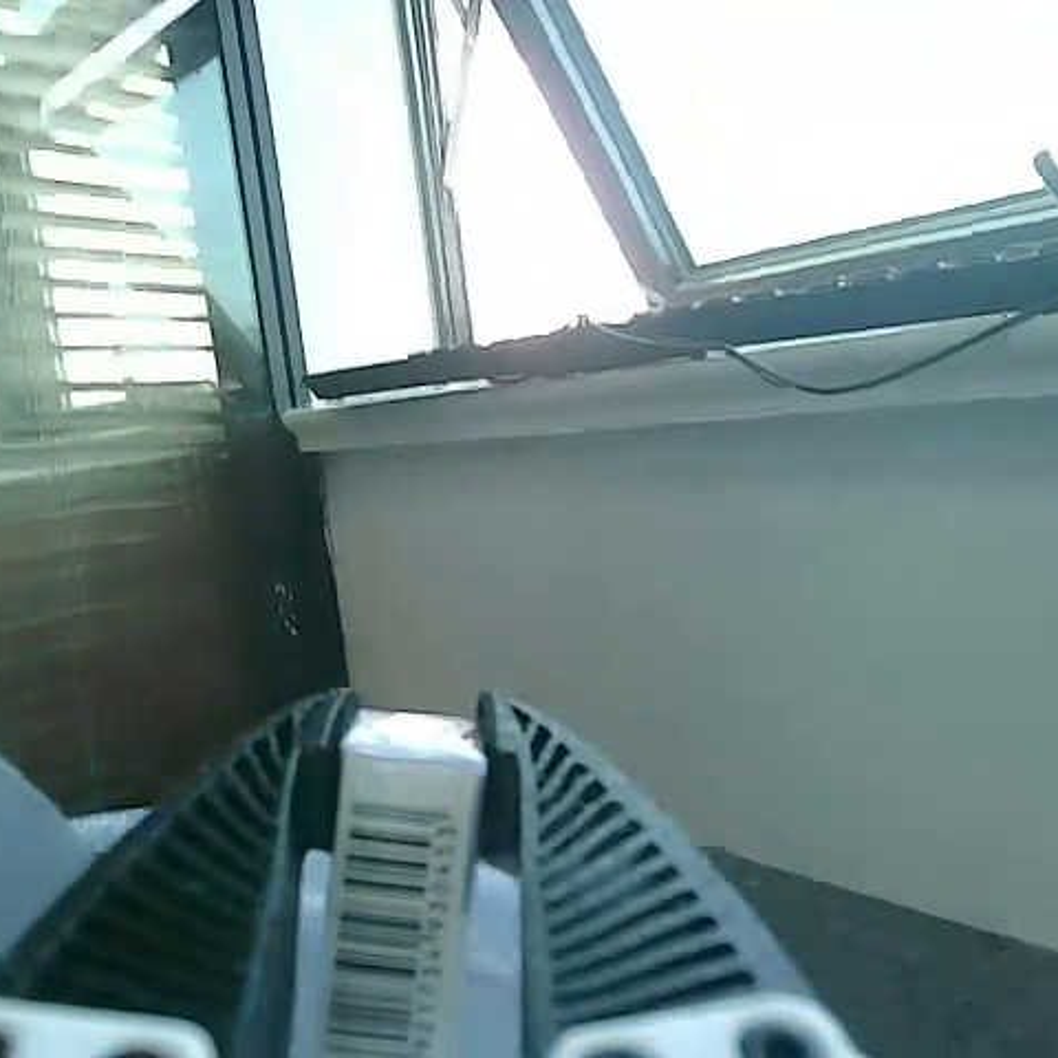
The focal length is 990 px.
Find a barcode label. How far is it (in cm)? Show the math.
Location: (395, 865)
Edge pixels: (336, 929), (444, 935)
Span in pixels = sqrt((444 - 336)^2 + (935 - 929)^2) = 108 px
Physical span ≈ 1.3 cm
Depth = focal length * physical span / span in pixels = 990 * 1.3 / 108 = 11.9 cm
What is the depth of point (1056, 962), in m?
0.424
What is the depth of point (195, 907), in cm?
8.9
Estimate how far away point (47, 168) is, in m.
0.669
